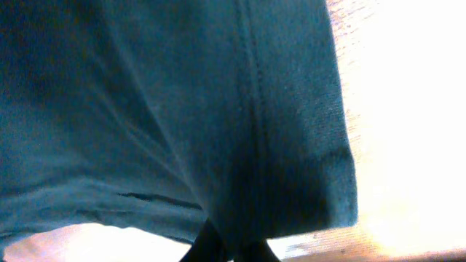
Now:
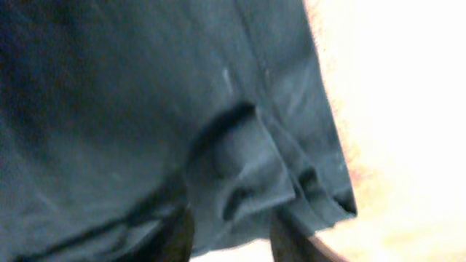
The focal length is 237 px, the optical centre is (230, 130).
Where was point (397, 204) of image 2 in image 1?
[416, 149]
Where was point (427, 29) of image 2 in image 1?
out of view
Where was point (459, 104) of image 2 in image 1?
out of view
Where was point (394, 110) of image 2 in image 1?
[439, 11]
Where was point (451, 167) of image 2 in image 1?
out of view
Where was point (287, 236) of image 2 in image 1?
on the gripper
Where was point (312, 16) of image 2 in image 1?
out of view
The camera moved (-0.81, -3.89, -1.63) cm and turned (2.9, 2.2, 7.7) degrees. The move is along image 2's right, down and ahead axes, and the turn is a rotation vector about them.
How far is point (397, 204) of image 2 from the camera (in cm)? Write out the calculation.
Same point in image 1: (416, 149)
Lens distortion: small
With the camera's turn undone = (416, 149) rotated by (-2.9, -2.2, -7.7) degrees = (404, 136)
Shift in y = 136 - 204 = -68 px
Pixels from centre = 136 - 130 = 6 px
Depth = (focal length * move down - pixels from centre * move ahead) / shift = (237 * (-3.89) - 6 * (-1.63)) / (-68) = (-921.93 - (-9.78)) / (-68) = -912.15 / (-68) = 13.4 cm
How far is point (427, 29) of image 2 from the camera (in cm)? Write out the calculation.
Same point in image 1: out of view, so can't triangulate
Depth: about 8.9 cm
